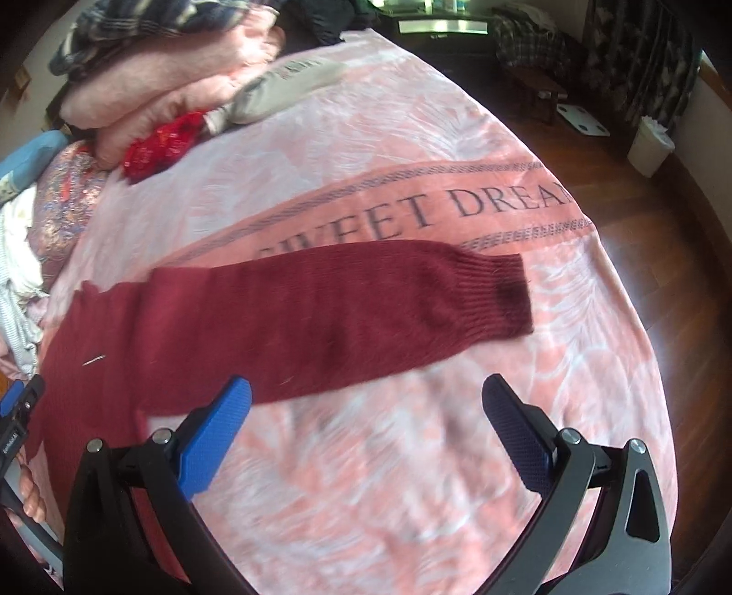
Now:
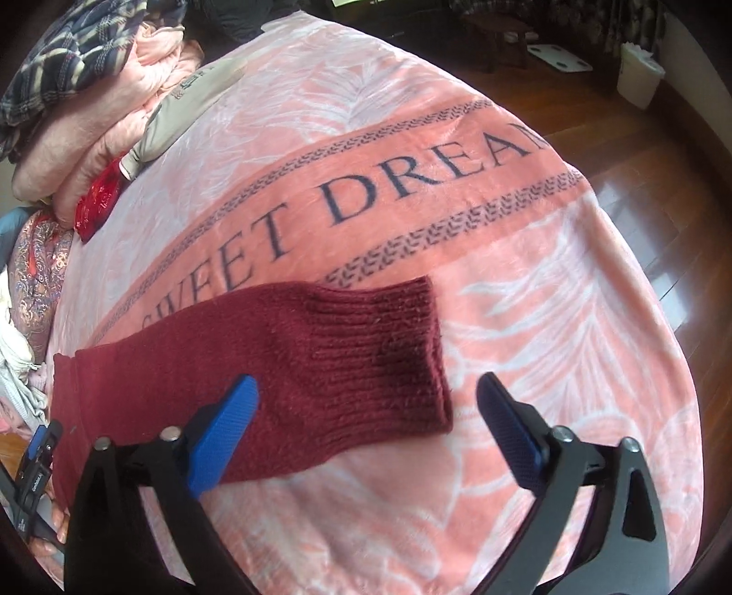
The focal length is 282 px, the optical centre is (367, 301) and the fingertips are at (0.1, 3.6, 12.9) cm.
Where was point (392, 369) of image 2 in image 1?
[506, 295]
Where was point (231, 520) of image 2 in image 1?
[357, 421]
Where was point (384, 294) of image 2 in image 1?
[498, 258]
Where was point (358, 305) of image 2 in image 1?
[484, 262]
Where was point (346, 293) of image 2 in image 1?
[477, 254]
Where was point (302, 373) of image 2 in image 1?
[450, 294]
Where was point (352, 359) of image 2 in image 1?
[482, 288]
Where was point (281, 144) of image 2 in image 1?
[410, 153]
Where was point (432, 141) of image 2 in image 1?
[510, 182]
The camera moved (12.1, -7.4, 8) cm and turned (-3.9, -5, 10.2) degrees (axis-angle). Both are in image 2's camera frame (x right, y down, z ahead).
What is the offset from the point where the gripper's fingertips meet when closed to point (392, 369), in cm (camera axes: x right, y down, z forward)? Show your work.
Same point in image 1: (506, 295)
Lens distortion: too large to triangulate
Estimated depth: about 13.0 cm
Right of the camera = (x - centre x) * depth / focal length = (392 - 367) * 13.0 / 282 = 1.2 cm
Down from the camera = (y - centre y) * depth / focal length = (369 - 301) * 13.0 / 282 = 3.1 cm
From the fingertips = (right, down, depth) - fingertips = (1.2, 3.1, 13.0) - (0.1, 3.6, 12.9) = (1.1, -0.5, 0.1) cm
Between the fingers? yes
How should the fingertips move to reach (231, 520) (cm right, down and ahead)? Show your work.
Same point in image 1: (357, 421)
Lens distortion: too large to triangulate
Estimated depth: about 13.6 cm
Right of the camera: about -9.5 cm
Down from the camera: about 15.4 cm
From the fingertips = (right, down, depth) - fingertips = (-9.5, 15.4, 13.6) - (0.1, 3.6, 12.9) = (-9.6, 11.8, 0.7) cm
Between the fingers? no
